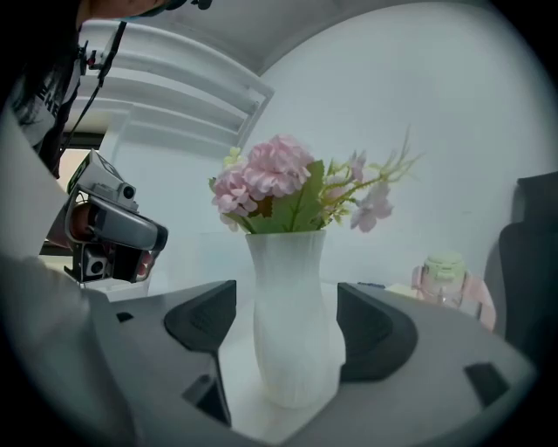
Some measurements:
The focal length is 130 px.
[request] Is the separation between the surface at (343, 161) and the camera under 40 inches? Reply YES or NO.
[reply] YES
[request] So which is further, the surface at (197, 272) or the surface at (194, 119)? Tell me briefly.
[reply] My answer is the surface at (194, 119).
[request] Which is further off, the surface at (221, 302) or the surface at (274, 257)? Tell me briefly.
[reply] The surface at (274, 257) is the farther one.
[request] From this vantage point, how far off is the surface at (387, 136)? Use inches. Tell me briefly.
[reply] Its depth is about 13.8 inches.
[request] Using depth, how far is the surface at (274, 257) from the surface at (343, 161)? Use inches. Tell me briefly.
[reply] Somewhere around 20.8 inches.
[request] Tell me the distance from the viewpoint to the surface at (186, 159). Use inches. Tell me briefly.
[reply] Close to 31.4 inches.
